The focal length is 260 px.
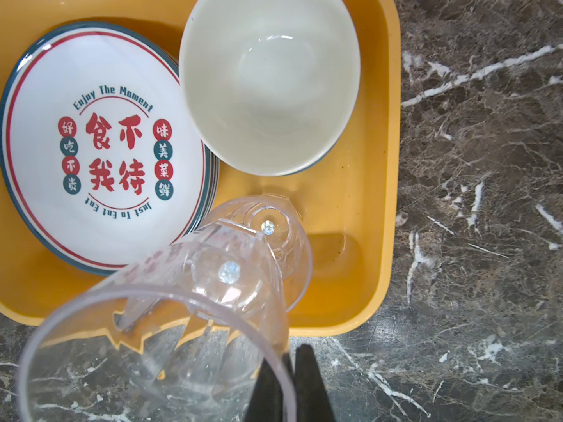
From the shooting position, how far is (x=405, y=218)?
25.2cm

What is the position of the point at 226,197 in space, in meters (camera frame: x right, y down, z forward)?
(-0.055, -0.012, 0.267)

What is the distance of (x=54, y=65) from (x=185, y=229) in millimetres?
174

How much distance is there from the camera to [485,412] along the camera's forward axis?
0.272m

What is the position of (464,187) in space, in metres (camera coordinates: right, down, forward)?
(0.173, -0.021, 0.241)

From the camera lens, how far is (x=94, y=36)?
21.8 centimetres

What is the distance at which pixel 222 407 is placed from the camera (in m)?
0.100

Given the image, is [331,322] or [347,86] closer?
[347,86]

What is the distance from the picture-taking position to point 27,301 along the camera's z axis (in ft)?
0.806

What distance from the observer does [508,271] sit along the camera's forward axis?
0.247 m

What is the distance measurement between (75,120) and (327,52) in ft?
0.767

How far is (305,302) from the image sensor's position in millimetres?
233

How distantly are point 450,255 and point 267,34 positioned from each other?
0.246 metres

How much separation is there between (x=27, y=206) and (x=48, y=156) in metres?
0.047

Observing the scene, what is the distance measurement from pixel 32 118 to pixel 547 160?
46.9cm

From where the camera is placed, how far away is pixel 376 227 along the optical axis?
201 mm

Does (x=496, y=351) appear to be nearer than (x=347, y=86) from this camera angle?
No

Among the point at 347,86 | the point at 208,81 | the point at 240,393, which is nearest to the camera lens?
the point at 240,393

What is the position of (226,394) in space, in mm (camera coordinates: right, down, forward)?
(-21, 66, 102)

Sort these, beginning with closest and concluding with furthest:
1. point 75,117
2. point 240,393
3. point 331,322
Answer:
point 240,393 < point 331,322 < point 75,117

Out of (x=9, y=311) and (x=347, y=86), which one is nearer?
(x=347, y=86)

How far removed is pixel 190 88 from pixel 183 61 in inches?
0.61

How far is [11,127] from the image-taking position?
243 millimetres
